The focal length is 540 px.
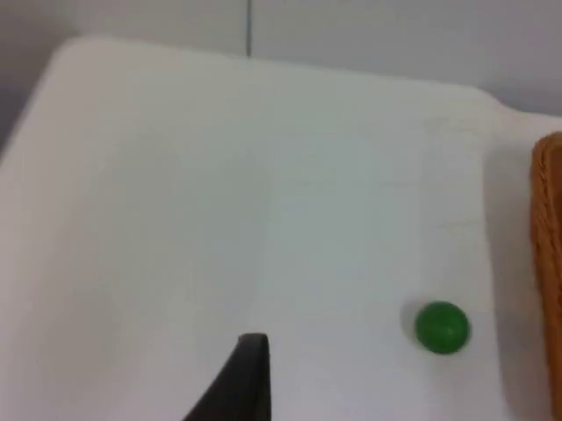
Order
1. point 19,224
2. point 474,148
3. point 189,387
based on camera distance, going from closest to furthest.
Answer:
point 189,387, point 19,224, point 474,148

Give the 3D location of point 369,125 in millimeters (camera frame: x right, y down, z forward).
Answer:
(91, -102, 579)

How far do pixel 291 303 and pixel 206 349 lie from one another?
0.08 meters

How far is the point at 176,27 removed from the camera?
593 millimetres

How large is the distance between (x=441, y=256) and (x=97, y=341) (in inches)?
12.24

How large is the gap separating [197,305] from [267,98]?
0.25 metres

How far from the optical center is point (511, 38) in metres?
0.57

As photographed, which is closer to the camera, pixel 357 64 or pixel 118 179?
pixel 118 179

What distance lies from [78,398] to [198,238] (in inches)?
6.44

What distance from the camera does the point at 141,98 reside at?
1.880 feet

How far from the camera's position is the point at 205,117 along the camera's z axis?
0.57 m

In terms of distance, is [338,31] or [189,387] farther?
[338,31]

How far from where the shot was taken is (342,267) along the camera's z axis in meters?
0.49

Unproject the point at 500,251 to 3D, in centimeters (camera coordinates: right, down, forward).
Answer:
(20.4, 2.9, 51.2)

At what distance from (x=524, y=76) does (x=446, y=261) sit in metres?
0.26

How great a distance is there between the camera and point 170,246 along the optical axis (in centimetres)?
48.6

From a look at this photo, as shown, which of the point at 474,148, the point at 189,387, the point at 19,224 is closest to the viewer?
the point at 189,387

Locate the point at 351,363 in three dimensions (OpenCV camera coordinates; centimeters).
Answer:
(5.5, 11.8, 44.5)

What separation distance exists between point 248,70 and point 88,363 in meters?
0.35

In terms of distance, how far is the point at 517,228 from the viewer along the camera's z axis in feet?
1.73

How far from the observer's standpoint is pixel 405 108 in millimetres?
596

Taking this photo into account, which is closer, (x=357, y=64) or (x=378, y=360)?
(x=378, y=360)

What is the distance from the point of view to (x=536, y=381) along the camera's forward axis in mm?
452
